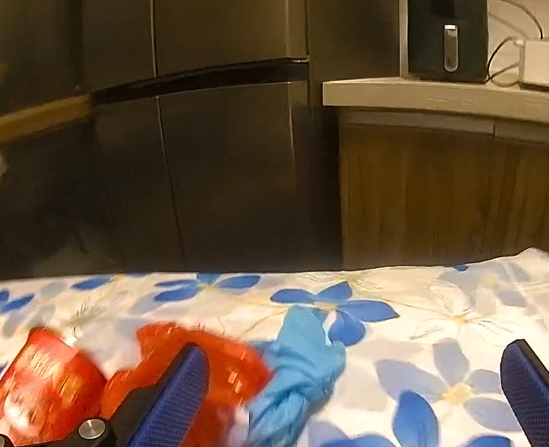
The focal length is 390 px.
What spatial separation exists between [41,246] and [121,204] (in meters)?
0.313

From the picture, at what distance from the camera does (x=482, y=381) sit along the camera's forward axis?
206mm

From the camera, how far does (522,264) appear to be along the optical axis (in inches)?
13.33

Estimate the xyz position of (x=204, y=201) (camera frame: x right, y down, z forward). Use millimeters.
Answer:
(-159, -51, 873)

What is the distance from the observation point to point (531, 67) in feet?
2.396

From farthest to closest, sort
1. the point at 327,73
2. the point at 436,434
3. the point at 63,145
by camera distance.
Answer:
the point at 63,145
the point at 327,73
the point at 436,434

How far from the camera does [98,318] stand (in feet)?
1.011

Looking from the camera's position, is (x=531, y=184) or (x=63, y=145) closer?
(x=531, y=184)

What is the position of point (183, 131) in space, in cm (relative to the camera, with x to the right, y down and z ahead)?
(-20.7, -20.2, 83.4)

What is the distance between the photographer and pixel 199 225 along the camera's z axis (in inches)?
36.05

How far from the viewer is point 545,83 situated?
698 mm

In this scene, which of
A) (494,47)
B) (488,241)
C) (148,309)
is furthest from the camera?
(494,47)

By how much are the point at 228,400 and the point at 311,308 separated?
17.6 cm

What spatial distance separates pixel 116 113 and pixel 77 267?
1.796 ft

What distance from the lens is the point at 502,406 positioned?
0.182m

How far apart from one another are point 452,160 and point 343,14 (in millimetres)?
415

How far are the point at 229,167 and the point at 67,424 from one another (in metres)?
0.678

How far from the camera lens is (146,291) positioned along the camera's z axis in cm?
34.5

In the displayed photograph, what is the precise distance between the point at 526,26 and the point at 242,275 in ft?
3.638

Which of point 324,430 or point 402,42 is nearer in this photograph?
point 324,430

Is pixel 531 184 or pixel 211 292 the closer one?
pixel 211 292

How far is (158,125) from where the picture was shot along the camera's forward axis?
0.874m

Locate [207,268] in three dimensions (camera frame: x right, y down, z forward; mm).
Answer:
(-168, 109, 959)
